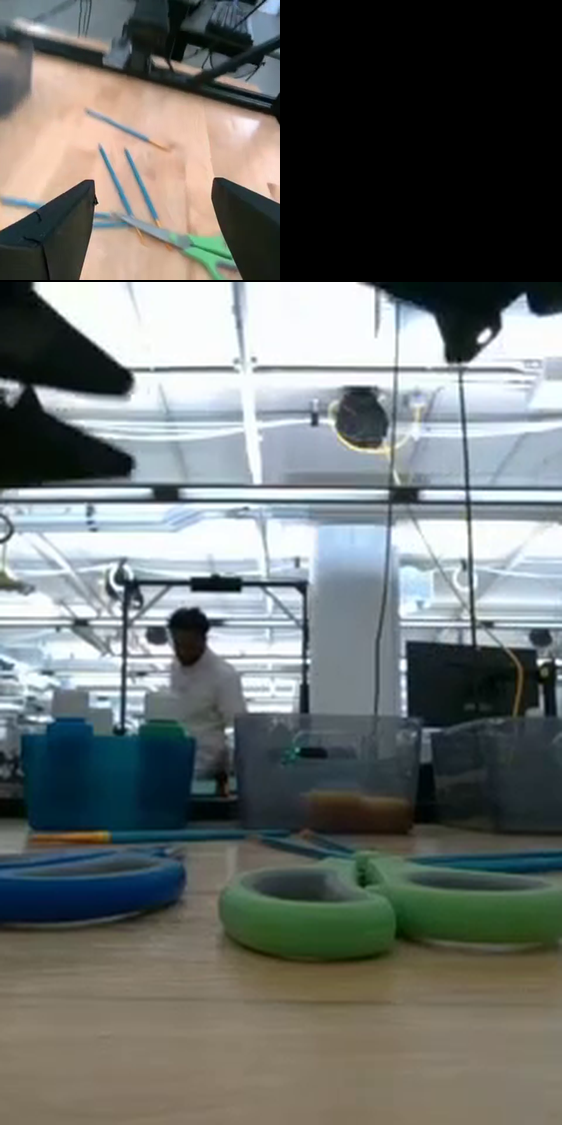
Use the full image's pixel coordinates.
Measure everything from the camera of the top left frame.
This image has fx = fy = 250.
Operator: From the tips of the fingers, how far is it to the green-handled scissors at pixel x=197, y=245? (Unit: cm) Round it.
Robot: Approximately 22 cm.
